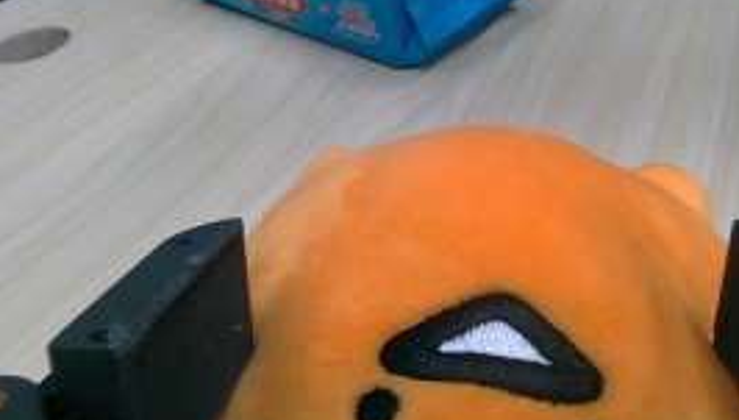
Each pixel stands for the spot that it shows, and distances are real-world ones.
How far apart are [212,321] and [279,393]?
0.01 metres

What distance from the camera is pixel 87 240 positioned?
25.7 cm

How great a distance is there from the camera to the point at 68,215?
0.888ft

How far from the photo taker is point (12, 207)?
28.0 cm

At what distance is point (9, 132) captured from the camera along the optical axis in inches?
12.91

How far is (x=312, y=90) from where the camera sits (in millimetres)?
323

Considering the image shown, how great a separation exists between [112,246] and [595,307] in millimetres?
215

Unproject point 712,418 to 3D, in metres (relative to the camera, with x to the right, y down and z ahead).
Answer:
(0.051, 0.031, 0.084)

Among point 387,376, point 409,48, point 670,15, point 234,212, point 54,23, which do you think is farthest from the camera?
point 54,23

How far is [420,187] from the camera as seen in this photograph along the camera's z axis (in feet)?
0.36

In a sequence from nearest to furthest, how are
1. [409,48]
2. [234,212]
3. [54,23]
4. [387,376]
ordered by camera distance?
[387,376] → [234,212] → [409,48] → [54,23]

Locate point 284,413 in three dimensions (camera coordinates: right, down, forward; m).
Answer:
(-0.012, 0.029, 0.087)

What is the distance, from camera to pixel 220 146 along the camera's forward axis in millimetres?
296

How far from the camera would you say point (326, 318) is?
93 millimetres

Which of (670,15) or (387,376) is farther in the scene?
(670,15)

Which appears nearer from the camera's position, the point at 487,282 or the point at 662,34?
the point at 487,282

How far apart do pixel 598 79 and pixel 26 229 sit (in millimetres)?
275

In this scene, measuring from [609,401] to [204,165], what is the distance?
0.24m

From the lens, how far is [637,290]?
92 mm

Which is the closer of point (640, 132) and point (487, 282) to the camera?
point (487, 282)

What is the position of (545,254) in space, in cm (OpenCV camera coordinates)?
(2.8, 0.7, 9.3)

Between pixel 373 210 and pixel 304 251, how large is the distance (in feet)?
0.05

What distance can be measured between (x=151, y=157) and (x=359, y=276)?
22.6 centimetres
